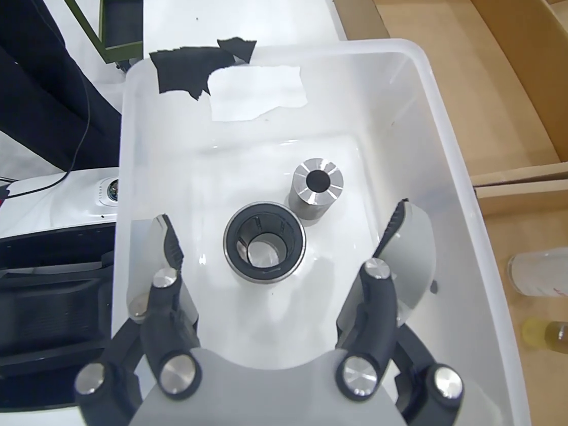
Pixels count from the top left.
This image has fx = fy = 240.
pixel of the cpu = No cpu visible
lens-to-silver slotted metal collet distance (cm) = 18
